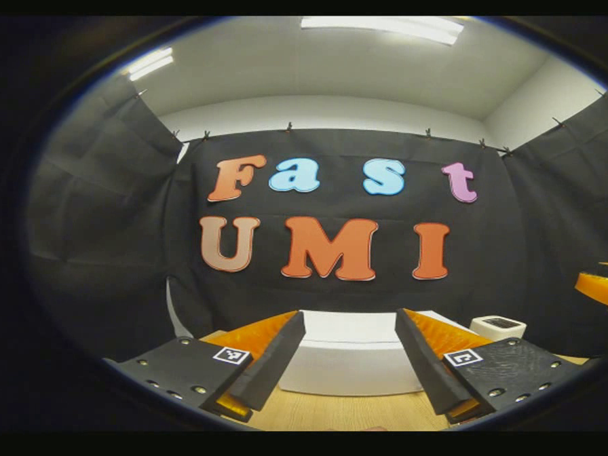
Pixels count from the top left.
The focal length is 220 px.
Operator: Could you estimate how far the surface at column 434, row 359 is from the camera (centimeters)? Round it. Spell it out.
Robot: seven centimetres
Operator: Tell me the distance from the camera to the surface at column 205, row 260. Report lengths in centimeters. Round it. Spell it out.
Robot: ninety-five centimetres
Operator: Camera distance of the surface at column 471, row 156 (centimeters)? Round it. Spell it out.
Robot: seventy-five centimetres
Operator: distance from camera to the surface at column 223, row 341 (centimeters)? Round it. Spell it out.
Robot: ten centimetres
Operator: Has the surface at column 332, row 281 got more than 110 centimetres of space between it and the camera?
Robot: no
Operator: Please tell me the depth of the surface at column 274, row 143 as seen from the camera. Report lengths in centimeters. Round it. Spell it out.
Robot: one hundred three centimetres
